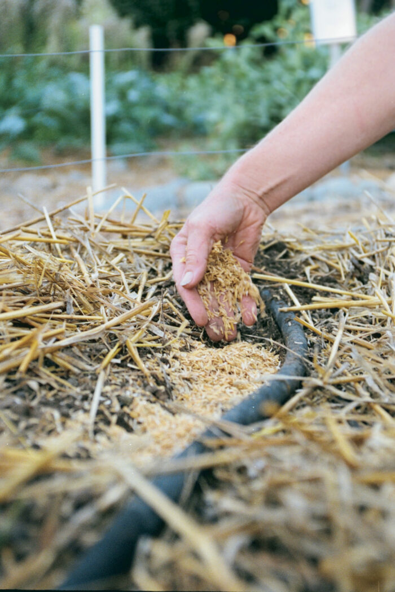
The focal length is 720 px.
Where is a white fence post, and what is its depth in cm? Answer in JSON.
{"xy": [98, 106], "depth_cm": 262.5}
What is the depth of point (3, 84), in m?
3.293
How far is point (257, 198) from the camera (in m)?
1.267
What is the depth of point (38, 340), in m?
0.952
